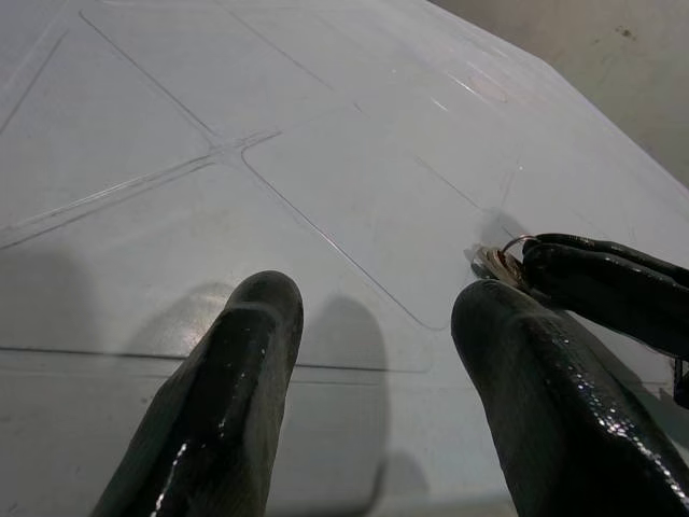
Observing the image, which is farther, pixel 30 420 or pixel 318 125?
pixel 318 125

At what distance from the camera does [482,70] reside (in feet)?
1.682

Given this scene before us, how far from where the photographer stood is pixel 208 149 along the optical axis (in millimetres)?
162

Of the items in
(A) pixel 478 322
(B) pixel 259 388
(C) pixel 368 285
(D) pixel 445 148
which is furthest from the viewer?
(D) pixel 445 148

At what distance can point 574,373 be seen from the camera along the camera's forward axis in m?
0.063

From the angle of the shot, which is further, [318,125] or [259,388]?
[318,125]

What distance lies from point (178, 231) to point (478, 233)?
14.3 centimetres

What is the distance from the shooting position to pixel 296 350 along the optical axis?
10.0 centimetres

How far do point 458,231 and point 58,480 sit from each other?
0.570 feet

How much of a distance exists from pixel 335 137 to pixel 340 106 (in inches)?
1.57

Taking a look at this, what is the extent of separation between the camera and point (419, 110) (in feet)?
0.985

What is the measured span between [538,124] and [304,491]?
0.450 metres

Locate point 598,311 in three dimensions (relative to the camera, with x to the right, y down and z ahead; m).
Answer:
(0.106, 0.022, 0.180)

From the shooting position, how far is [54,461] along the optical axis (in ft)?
0.260

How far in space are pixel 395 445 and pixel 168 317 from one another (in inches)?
2.66

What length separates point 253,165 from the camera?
16.8 cm

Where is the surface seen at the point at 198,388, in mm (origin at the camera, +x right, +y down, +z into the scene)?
(-21, 18, 61)

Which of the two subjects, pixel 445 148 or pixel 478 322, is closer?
pixel 478 322

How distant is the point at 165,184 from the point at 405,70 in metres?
0.275

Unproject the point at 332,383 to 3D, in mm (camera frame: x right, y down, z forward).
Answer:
(-4, 34, 116)

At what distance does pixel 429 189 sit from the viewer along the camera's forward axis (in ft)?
0.725

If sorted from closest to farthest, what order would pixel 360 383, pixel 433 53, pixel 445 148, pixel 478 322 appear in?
pixel 478 322
pixel 360 383
pixel 445 148
pixel 433 53

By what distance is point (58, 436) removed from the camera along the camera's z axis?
83mm
